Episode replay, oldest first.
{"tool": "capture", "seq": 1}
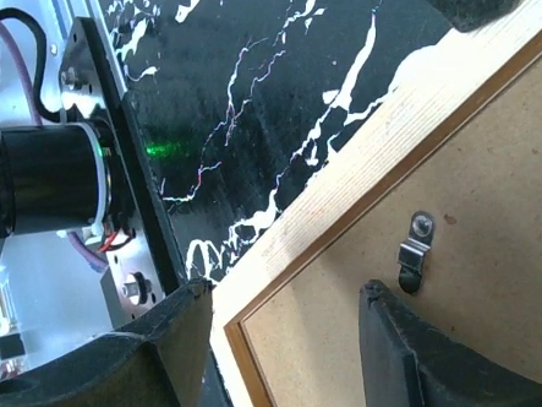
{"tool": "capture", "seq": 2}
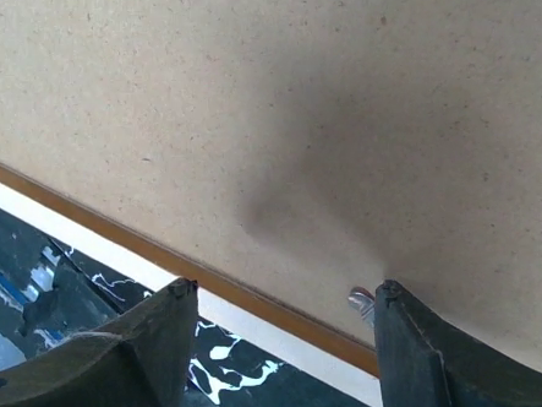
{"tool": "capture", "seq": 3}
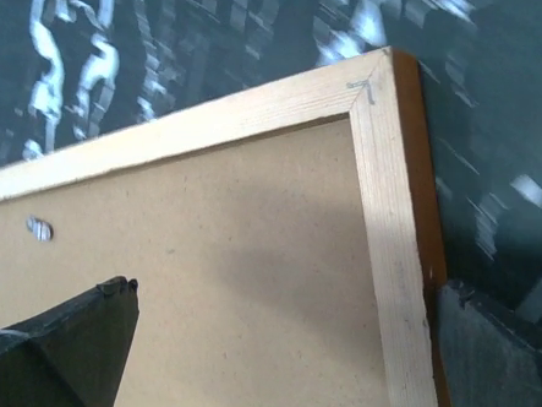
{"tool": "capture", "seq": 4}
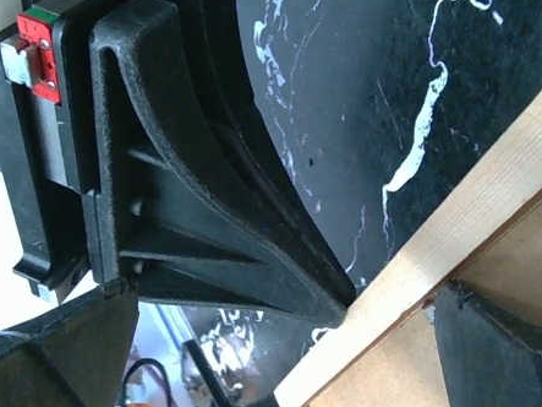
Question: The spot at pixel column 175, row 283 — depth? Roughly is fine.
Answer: Maybe 19 cm.

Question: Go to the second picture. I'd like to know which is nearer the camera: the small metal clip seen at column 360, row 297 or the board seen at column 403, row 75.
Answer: It looks like the board is nearer.

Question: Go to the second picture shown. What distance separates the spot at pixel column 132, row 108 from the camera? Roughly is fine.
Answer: Approximately 17 cm.

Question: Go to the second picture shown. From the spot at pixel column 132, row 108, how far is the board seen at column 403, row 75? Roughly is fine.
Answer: Roughly 9 cm.

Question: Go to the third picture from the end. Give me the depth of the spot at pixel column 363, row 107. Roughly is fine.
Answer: Somewhere near 13 cm.

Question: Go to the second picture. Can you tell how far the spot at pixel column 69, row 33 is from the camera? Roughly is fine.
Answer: That's 17 cm.

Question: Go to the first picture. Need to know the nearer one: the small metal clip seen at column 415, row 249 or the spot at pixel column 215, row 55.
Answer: The small metal clip seen at column 415, row 249.

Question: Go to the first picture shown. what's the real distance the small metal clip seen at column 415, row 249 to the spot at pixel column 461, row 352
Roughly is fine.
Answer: Close to 5 cm.

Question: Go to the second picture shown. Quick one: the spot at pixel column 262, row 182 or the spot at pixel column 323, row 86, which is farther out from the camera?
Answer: The spot at pixel column 262, row 182, by depth.

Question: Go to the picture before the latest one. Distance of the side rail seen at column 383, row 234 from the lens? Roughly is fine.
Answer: 15 cm.

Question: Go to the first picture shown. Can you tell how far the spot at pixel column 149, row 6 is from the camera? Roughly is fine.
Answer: Depth: 27 cm.

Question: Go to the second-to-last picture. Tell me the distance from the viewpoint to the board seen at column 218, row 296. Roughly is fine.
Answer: About 20 cm.

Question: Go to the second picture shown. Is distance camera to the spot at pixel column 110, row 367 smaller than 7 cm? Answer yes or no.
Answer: no

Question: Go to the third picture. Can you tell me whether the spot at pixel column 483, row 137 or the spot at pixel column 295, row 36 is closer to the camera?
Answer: The spot at pixel column 483, row 137 sits closer.

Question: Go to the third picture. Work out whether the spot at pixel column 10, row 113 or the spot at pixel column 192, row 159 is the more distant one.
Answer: It's the spot at pixel column 10, row 113.

